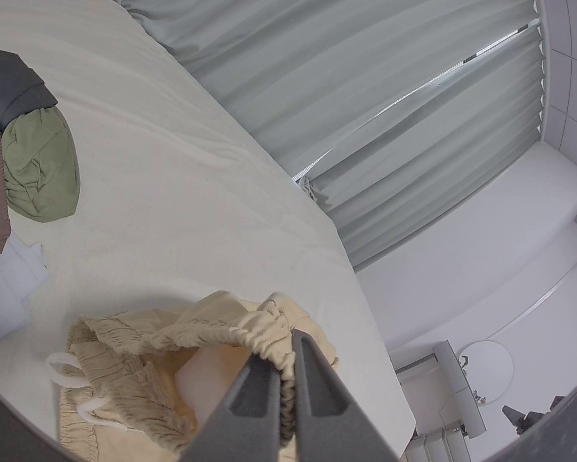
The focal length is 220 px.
Estimate how far the point at (341,269) lies from the point at (353,166) in the physical scene. Measure in centimeters. 69.3 centimetres.
Find the distance between the point at (428,47) and the camera. Measure in centimeters. 85.3 centimetres.
What's the spatial distance between the point at (184,139) and the point at (395,280), in centimeters? 216.5 centimetres.
From where this photo was taken, how far away is the point at (211,116), in centimeters? 72.9 centimetres.
